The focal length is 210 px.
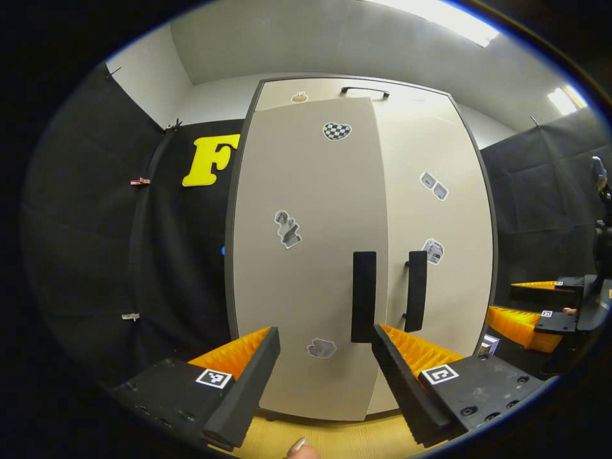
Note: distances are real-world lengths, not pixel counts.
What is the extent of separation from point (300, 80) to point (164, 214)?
84.9 centimetres

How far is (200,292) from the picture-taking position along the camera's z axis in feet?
2.593

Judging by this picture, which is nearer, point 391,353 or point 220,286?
point 391,353

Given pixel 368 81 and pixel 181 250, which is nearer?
pixel 368 81

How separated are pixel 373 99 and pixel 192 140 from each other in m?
0.948

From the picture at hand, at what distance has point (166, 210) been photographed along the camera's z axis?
806mm

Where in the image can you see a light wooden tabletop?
(329, 439)

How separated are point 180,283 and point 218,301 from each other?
0.206m

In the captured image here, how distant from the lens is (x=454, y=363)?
5.8 cm

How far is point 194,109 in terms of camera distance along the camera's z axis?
108.6 cm

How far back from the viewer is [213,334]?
0.762m

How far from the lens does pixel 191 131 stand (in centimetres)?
89.3

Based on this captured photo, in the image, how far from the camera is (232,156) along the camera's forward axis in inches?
35.14

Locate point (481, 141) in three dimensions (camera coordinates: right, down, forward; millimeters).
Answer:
(1367, -814, 1011)

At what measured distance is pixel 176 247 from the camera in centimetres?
79.8

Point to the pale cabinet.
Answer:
(310,255)

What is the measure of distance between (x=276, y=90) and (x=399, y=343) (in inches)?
23.12

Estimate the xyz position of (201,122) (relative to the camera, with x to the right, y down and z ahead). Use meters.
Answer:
(-0.676, -0.765, 1.006)

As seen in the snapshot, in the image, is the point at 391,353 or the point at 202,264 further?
the point at 202,264
